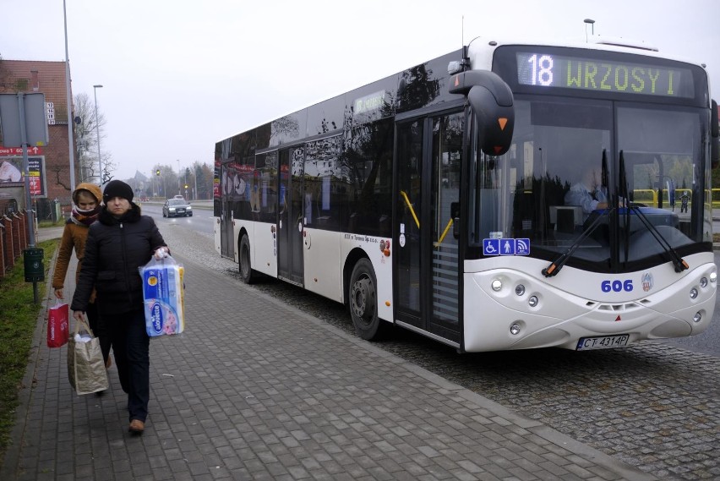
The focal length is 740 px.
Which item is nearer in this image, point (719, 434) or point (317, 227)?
point (719, 434)

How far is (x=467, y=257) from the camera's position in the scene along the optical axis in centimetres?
649

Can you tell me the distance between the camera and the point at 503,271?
6.37 m

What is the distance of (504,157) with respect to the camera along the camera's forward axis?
6.38 meters

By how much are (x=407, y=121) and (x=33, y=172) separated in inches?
1056

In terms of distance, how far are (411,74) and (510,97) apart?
2.09 metres

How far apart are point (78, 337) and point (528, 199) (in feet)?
12.7

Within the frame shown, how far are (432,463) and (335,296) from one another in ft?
17.3

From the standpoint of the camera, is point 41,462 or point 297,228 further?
point 297,228

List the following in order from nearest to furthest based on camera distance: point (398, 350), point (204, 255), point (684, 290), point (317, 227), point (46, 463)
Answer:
point (46, 463) < point (684, 290) < point (398, 350) < point (317, 227) < point (204, 255)

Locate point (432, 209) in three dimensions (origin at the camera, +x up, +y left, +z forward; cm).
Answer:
(31, -71, 730)

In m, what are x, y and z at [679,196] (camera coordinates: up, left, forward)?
(0.41, -3.01, 6.96)

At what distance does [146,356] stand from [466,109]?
11.4ft

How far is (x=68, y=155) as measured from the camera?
244 ft

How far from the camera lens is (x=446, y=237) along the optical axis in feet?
23.0

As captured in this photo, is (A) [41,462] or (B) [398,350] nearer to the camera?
(A) [41,462]

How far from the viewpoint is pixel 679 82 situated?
706 centimetres

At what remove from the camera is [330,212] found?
10.0m

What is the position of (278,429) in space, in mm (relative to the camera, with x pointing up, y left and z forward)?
(-1427, 615, 5562)

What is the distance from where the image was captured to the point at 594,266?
6.62 m

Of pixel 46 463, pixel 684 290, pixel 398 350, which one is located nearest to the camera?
pixel 46 463

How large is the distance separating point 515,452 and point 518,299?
171 cm

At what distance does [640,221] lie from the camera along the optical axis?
6805 mm
